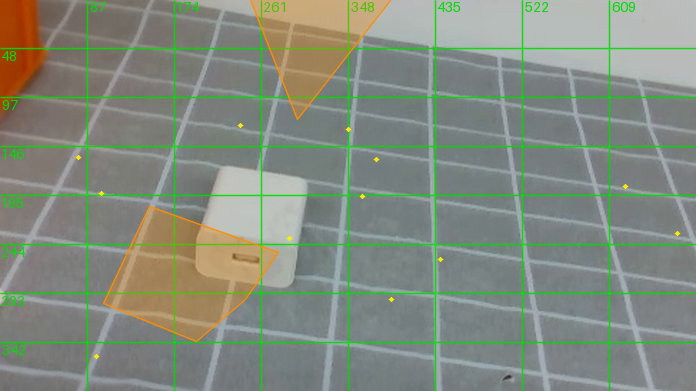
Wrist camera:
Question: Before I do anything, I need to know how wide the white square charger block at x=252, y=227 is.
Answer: I'd estimate 4.5cm.

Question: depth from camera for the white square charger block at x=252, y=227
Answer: The white square charger block at x=252, y=227 sits about 39.0cm away.

